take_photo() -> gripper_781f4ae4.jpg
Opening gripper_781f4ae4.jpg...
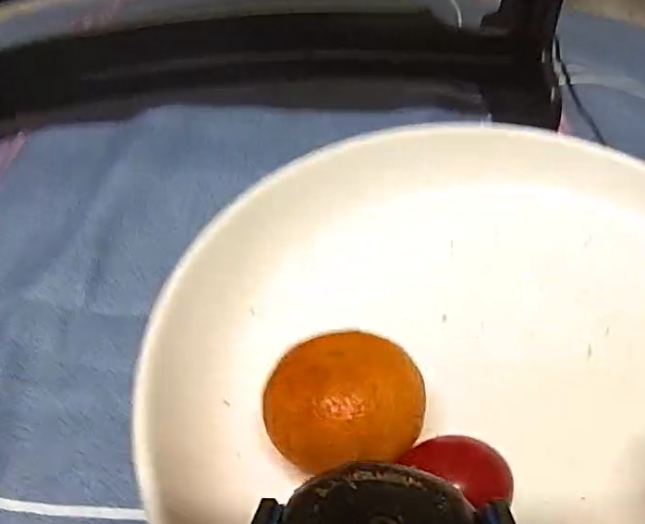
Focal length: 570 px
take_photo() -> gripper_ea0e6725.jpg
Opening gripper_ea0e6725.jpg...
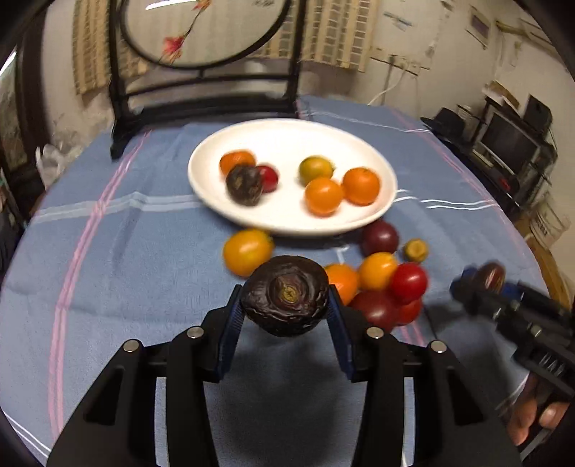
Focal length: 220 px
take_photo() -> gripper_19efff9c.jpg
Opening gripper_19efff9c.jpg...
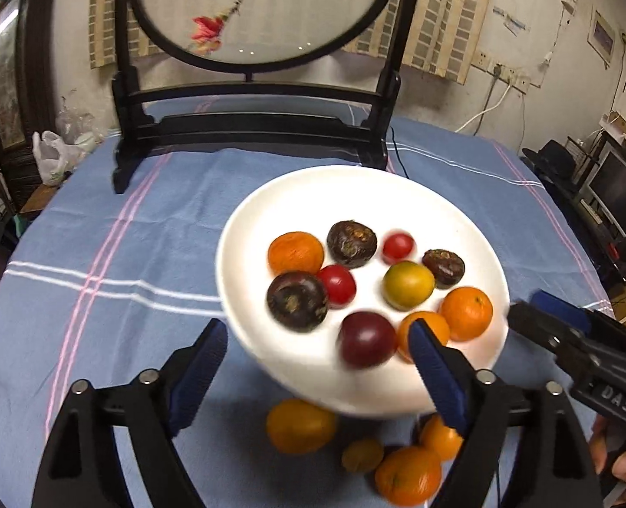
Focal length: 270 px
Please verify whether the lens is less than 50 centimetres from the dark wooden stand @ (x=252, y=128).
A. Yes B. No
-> A
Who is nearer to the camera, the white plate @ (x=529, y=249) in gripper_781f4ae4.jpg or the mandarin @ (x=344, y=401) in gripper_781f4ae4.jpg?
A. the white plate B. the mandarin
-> B
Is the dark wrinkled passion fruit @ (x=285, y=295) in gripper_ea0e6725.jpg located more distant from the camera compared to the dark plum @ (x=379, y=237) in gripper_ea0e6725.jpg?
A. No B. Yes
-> A
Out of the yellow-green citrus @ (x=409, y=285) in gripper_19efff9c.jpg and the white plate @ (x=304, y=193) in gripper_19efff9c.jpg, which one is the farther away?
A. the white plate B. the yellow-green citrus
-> A
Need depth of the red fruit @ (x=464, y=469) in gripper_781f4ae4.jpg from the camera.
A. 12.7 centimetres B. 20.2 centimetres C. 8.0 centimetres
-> A
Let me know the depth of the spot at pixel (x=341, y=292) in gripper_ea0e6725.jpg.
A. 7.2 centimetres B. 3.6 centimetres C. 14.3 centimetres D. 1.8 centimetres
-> C
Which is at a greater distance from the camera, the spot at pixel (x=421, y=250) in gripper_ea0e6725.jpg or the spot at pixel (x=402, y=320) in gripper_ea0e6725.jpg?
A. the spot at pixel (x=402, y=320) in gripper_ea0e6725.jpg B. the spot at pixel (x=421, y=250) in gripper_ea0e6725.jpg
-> B
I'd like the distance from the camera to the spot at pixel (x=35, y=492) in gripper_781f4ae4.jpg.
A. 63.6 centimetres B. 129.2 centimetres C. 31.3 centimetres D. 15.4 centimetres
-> D
